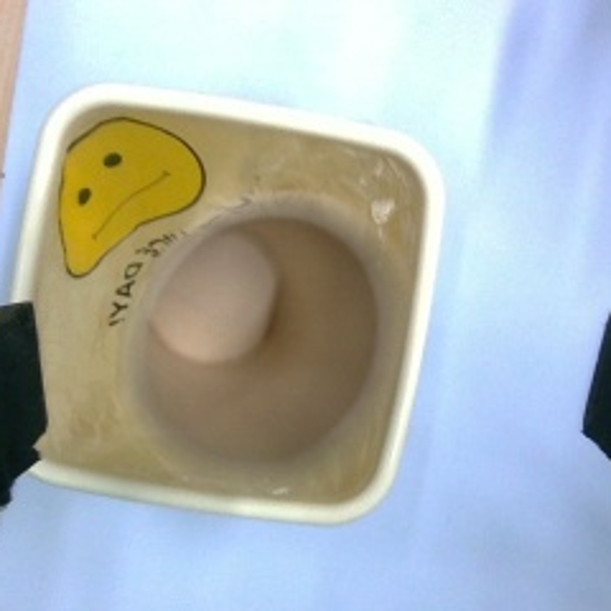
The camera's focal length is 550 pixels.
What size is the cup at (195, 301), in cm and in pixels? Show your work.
True span ≈ 15.8 cm
Edge pixels: (17, 272), (424, 340)
Span in the image = √((424 − 17)² + (340 − 272)²) = 413 px
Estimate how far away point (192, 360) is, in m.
0.340
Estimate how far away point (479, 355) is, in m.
0.361
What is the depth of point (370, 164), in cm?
22.2
